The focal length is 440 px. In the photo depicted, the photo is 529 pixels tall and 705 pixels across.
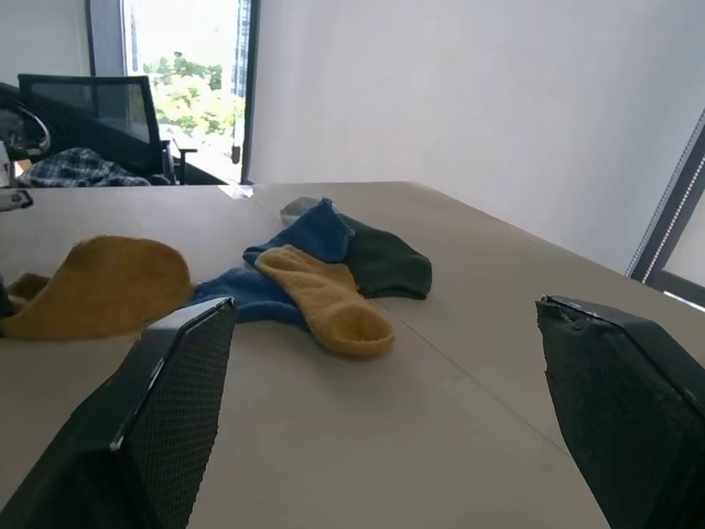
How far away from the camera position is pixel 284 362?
33.1 cm

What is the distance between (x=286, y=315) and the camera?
14.64 inches

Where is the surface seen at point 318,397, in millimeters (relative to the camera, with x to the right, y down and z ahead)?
(-19, 93, 303)

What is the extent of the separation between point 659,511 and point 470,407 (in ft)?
0.887

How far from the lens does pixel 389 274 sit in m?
0.455

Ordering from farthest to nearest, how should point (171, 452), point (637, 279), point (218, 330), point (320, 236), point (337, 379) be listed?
point (637, 279), point (320, 236), point (337, 379), point (218, 330), point (171, 452)

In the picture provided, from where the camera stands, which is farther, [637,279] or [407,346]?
[637,279]

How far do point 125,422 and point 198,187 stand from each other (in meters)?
0.670

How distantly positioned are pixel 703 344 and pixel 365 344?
0.408 meters

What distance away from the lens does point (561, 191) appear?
2.848 feet

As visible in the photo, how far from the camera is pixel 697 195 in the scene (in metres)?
0.702

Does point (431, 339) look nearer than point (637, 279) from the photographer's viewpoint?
Yes

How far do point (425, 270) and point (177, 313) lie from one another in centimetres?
40.3

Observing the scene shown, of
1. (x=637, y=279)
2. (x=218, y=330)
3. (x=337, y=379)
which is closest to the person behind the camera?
(x=218, y=330)

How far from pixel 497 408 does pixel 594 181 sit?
672 millimetres

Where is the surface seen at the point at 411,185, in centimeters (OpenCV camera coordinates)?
(13.5, -16.1, 89.6)

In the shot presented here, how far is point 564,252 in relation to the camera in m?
0.690

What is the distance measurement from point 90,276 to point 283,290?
0.505ft

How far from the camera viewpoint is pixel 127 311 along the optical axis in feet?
1.108

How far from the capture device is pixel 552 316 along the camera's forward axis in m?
0.094

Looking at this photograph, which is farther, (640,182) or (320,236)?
(640,182)

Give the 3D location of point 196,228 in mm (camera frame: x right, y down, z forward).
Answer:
(-183, -43, 533)

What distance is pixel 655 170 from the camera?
75.1cm
